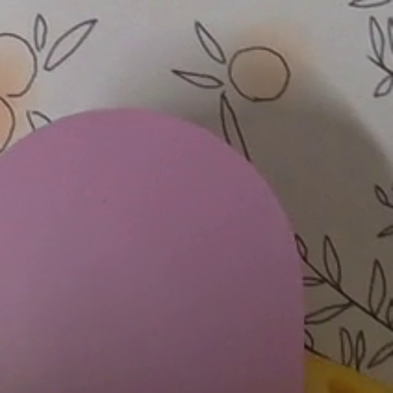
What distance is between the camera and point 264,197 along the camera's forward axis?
7.9 cm

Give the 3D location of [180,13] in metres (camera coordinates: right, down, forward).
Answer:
(-0.002, -0.027, 0.105)

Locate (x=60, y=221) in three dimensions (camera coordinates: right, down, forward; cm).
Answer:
(-1.5, 0.3, 7.8)

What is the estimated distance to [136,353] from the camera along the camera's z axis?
0.08 m

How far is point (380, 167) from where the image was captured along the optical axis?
10.3 centimetres

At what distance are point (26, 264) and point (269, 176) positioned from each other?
0.04 m

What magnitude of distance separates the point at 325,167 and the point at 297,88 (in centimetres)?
1.2

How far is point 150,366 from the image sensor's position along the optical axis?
3.01 inches

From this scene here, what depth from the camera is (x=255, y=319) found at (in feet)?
0.26

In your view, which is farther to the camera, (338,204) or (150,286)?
(338,204)

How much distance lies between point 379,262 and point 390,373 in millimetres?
14

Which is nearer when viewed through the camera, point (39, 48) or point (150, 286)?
point (150, 286)

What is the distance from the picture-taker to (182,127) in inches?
3.12

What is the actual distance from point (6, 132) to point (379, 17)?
0.183 ft

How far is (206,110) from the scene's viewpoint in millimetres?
104

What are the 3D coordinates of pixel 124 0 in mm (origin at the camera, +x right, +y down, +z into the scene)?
(-11, -29, 105)

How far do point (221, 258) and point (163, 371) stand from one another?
0.01 meters

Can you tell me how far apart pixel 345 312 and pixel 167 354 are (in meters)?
0.03

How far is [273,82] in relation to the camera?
10.4 cm

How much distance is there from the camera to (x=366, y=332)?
0.10 m

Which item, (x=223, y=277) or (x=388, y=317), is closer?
(x=223, y=277)
